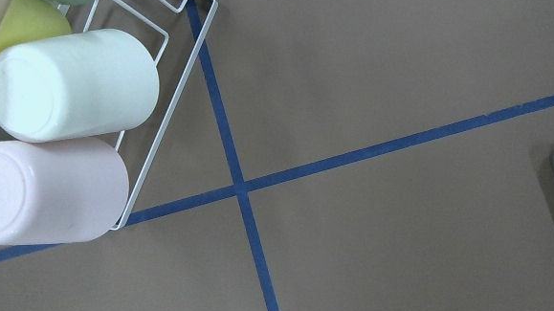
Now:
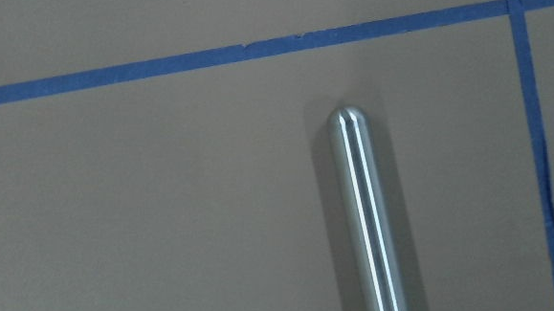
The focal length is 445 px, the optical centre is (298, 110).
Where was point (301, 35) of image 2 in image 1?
[522, 105]
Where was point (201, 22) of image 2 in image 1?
[458, 103]
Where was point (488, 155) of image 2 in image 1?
out of view
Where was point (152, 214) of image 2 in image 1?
[442, 229]
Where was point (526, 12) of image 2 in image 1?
out of view
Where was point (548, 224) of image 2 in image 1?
out of view
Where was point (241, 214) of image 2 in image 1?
[498, 225]
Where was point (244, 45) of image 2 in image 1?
[487, 115]
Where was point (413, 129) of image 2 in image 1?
out of view
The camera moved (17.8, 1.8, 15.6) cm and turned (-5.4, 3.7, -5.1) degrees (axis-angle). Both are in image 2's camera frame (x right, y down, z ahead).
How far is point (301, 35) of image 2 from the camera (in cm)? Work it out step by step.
Match in image 1: (522, 105)
Lens distortion: small
With the camera's turn undone = (522, 105) rotated by (5.4, -3.7, 5.1) degrees = (489, 82)
Disparity in x = 489 - 301 = 188 px
Pixels from centre = 489 - 298 = 191 px
Depth = (focal length * move right - pixels from centre * move ahead) / disparity = (445 * 17.8 - 191 * 15.6) / 188 = (7921 - 2979.6) / 188 = 4941.4 / 188 = 26.3 cm
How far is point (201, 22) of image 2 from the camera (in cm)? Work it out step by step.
Match in image 1: (458, 103)
Lens distortion: small
With the camera's turn undone = (458, 103) rotated by (5.4, -3.7, 5.1) degrees = (429, 74)
Disparity in x = 429 - 201 = 228 px
Pixels from centre = 429 - 298 = 131 px
Depth = (focal length * move right - pixels from centre * move ahead) / disparity = (445 * 17.8 - 131 * 15.6) / 228 = (7921 - 2043.6) / 228 = 5877.4 / 228 = 25.8 cm
